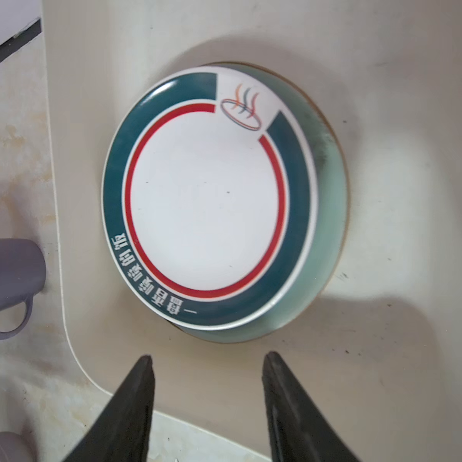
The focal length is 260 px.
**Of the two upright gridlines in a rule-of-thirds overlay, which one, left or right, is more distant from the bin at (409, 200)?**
left

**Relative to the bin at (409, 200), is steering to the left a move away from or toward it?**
away from

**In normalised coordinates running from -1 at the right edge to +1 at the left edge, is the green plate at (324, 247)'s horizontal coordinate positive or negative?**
negative

